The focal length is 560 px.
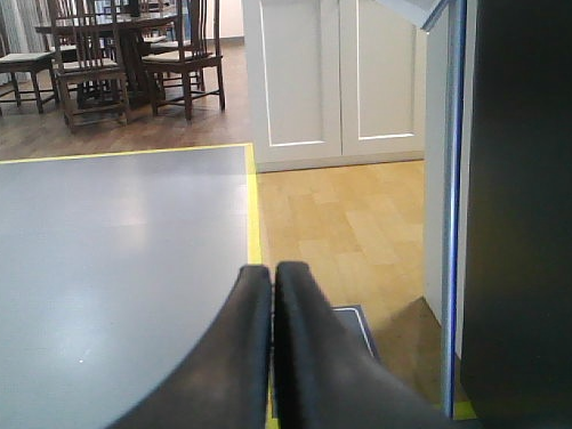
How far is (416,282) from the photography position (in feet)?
6.458

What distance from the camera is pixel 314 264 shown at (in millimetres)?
2117

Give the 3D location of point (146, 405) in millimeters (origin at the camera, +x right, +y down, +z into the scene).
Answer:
(-17, 23, 70)

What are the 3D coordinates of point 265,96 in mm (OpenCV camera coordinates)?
(-113, -639, 3003)

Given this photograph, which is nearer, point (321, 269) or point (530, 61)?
point (530, 61)

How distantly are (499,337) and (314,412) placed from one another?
4.013 ft

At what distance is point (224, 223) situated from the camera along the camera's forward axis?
2380 millimetres

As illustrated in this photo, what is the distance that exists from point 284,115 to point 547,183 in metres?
2.234

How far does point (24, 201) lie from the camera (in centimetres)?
279.8

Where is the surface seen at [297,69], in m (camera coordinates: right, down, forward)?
(0.060, -0.776, 2.951)

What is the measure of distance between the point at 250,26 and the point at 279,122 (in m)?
0.548

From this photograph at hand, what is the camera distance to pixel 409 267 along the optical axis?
206.2 centimetres

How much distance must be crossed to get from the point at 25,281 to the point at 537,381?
1.715 m

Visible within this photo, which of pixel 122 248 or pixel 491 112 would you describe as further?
pixel 122 248

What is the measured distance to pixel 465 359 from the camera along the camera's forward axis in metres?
1.418

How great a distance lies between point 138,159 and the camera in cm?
326.6

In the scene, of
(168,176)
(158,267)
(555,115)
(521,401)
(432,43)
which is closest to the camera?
(555,115)

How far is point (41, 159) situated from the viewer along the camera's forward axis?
350.0 centimetres

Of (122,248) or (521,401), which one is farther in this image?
(122,248)

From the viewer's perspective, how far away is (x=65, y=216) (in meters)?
2.581

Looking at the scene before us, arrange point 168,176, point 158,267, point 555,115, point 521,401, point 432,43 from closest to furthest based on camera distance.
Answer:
point 555,115
point 521,401
point 432,43
point 158,267
point 168,176

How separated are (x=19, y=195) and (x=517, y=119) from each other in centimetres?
258.8

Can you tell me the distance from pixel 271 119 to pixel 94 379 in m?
1.848
